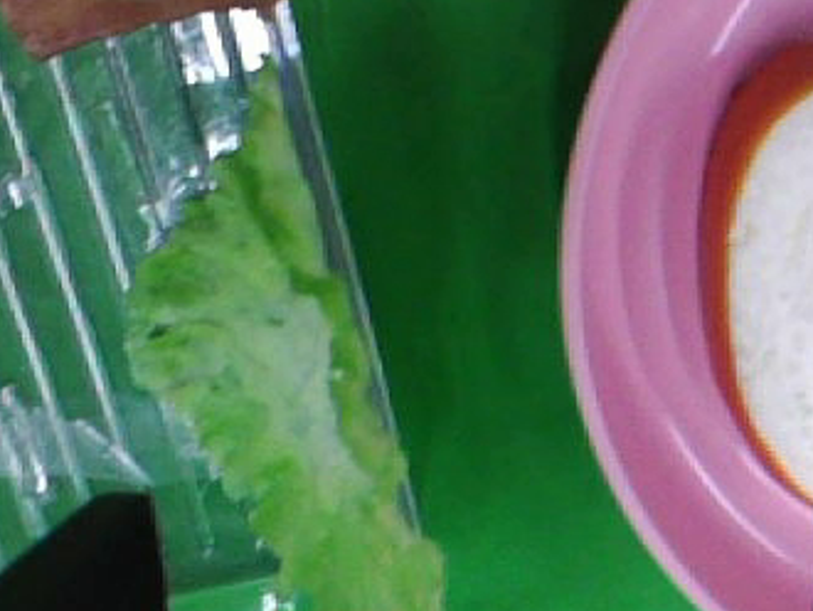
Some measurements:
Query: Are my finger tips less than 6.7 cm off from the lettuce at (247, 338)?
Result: no
